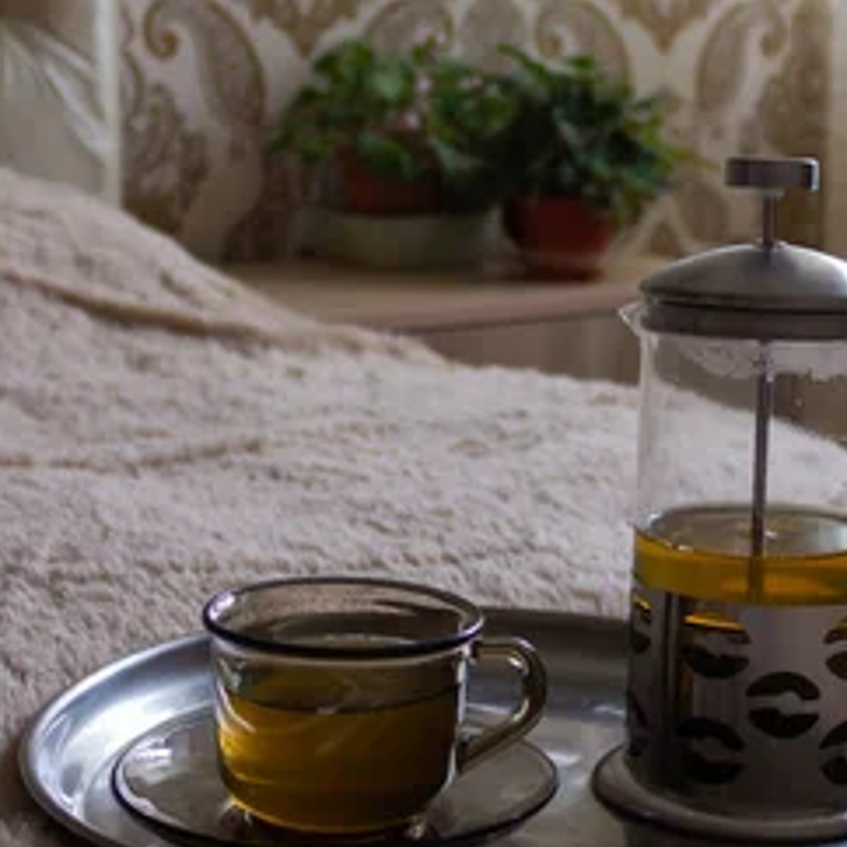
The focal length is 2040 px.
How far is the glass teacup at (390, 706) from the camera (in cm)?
72.9
